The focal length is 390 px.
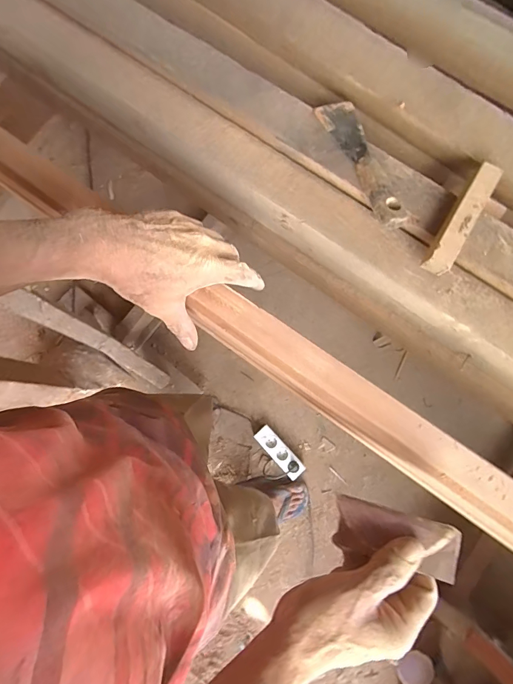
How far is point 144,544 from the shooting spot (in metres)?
0.300

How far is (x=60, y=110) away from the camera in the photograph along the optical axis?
587 millimetres

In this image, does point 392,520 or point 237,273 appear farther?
point 237,273

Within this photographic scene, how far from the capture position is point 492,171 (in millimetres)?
387

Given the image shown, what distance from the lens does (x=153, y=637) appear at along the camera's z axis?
0.934 ft

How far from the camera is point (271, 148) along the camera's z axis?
1.443 feet

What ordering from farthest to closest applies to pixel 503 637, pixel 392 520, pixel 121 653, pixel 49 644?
pixel 503 637, pixel 392 520, pixel 121 653, pixel 49 644

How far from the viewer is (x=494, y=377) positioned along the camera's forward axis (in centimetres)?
43.5

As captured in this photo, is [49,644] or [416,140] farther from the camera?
[416,140]

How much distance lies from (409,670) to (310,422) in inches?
28.85

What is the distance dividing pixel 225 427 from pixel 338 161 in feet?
3.423

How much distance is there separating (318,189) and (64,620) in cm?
42.5

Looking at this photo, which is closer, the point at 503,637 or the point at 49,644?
the point at 49,644

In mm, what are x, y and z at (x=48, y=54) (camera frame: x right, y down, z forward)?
(-272, -376, 510)

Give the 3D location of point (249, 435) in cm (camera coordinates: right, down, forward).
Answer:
(-2.3, 31.5, 130.9)

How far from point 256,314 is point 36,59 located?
1.606 feet

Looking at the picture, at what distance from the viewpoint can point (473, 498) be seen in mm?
361

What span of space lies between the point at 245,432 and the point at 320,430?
0.822 ft

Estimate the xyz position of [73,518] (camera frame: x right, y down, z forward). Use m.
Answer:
(-0.120, 0.116, 0.255)

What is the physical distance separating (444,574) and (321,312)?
1.112m

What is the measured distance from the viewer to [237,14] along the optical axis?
46.9 centimetres

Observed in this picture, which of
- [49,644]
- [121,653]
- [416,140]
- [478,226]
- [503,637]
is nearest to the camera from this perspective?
[49,644]

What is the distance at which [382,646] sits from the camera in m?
0.283
